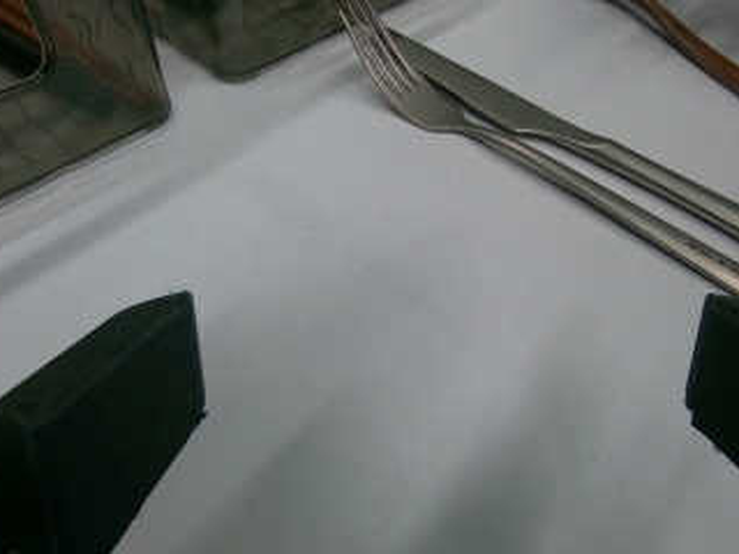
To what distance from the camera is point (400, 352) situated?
0.456ft

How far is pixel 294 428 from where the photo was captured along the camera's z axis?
0.12 metres

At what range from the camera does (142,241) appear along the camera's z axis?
15.6cm

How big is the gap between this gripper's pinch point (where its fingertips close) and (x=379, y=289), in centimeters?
4.1

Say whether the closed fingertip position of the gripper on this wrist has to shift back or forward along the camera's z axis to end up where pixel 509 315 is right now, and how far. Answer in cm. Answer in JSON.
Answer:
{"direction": "forward", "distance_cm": 3.6}

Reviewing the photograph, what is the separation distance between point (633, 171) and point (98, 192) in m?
0.19

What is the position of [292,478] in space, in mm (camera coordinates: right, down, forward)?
(-18, 47, 118)

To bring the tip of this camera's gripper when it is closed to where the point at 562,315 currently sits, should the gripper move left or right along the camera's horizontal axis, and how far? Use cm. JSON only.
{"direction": "right", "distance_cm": 4.2}

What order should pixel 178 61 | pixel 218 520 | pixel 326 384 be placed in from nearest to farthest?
pixel 218 520 < pixel 326 384 < pixel 178 61

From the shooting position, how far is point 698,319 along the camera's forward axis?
5.94 inches

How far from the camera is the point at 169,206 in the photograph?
16.5 cm

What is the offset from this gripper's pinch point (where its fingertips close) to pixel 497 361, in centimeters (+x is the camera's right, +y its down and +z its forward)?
(2.0, 1.6, 2.6)

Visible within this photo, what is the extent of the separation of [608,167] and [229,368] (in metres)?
0.15

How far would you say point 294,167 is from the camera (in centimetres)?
17.9

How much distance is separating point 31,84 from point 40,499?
0.444ft

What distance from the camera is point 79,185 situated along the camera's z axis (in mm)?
168

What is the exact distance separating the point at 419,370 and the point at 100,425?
0.09 metres

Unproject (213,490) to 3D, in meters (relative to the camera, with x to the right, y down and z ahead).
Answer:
(-0.035, 0.049, 0.116)

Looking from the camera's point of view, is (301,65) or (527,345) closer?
(527,345)

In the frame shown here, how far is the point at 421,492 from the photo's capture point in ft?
0.39

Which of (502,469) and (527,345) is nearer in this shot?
(502,469)

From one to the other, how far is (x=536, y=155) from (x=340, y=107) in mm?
79

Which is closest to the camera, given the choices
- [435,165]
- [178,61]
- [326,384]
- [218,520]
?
[218,520]

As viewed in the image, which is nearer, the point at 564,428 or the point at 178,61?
the point at 564,428

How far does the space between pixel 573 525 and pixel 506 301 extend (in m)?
0.06

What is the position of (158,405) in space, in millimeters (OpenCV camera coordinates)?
(-31, 19, 75)

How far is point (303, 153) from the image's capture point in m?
0.18
